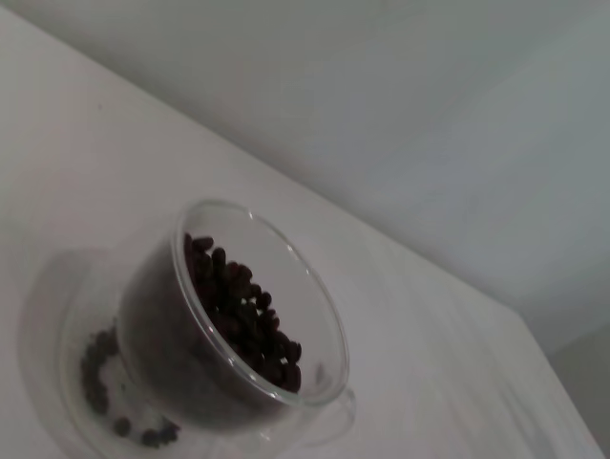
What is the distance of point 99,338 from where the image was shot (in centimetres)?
24.3

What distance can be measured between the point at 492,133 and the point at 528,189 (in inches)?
5.03

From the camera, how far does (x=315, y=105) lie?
48.6 centimetres

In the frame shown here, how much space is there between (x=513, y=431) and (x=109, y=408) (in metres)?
0.47

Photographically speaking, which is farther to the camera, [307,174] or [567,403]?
[567,403]

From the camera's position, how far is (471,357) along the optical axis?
0.62 metres

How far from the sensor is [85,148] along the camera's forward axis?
0.32 meters

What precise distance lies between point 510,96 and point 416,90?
10.4 centimetres

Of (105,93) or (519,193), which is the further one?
(519,193)

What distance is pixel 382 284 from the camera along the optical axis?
54.7 centimetres

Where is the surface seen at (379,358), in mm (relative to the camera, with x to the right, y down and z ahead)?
(57, 98, 445)

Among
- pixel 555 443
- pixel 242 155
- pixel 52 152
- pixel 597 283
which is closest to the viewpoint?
pixel 52 152

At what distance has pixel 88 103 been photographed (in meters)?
0.35

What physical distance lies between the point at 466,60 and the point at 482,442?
0.33 meters

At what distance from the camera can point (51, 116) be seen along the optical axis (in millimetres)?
314

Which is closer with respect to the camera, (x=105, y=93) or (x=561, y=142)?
(x=105, y=93)

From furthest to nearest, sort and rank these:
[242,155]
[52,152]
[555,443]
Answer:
[555,443]
[242,155]
[52,152]

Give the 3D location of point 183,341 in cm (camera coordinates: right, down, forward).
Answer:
(-3.9, 3.6, 18.8)

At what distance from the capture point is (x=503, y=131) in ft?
1.93

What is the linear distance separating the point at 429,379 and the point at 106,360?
0.33 metres

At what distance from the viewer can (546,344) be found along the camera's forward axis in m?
1.06

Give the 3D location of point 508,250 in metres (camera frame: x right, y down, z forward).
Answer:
(0.267, 0.027, 0.772)

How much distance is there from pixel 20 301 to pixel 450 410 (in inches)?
14.66
